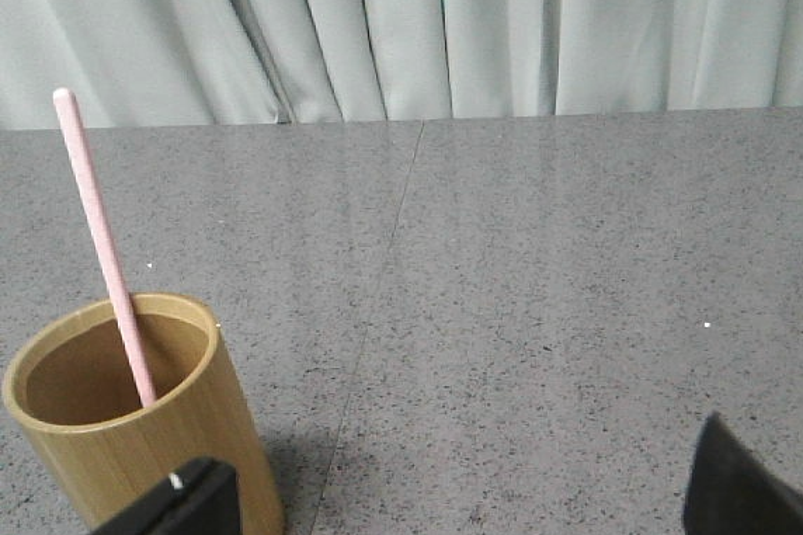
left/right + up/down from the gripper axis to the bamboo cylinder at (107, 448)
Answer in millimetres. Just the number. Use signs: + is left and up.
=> (126, -64)
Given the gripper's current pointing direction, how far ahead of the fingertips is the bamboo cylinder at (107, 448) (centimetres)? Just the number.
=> 12.1
